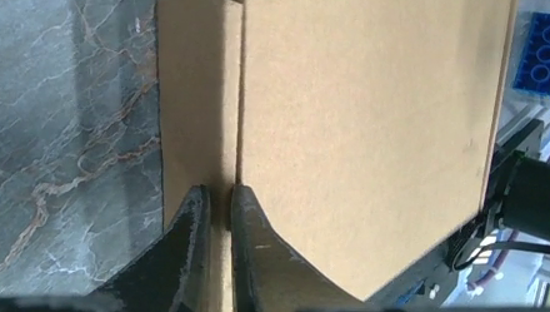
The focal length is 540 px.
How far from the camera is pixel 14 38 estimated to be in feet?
0.384

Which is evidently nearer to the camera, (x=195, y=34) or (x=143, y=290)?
(x=143, y=290)

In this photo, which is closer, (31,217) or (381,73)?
(31,217)

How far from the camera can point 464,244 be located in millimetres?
423

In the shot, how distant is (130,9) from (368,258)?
13.2cm

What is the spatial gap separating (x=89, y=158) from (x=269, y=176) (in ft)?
0.163

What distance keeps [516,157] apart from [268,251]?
1.366 ft

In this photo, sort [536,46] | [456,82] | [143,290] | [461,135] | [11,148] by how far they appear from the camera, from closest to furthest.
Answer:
[143,290] < [11,148] < [456,82] < [461,135] < [536,46]

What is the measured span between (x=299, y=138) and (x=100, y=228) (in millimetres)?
63

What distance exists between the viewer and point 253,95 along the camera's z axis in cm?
13.9

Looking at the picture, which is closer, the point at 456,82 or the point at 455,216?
the point at 456,82

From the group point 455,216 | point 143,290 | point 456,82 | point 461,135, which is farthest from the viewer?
point 455,216

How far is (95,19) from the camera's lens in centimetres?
13.2

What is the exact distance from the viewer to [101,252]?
156 mm

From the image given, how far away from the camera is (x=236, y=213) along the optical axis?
122 mm

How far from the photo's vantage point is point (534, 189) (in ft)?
1.465

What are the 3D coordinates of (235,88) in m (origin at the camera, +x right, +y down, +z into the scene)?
(-0.010, -0.017, 0.135)

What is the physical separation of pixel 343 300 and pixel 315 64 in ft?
0.299

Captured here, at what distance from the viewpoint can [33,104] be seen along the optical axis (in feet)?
0.411

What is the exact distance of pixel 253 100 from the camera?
0.140 metres

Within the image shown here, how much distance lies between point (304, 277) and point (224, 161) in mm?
58

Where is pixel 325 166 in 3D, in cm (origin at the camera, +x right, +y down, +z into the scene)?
(1.6, 0.3, 17.4)

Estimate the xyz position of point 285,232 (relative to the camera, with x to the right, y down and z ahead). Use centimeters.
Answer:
(0.3, 2.3, 16.7)
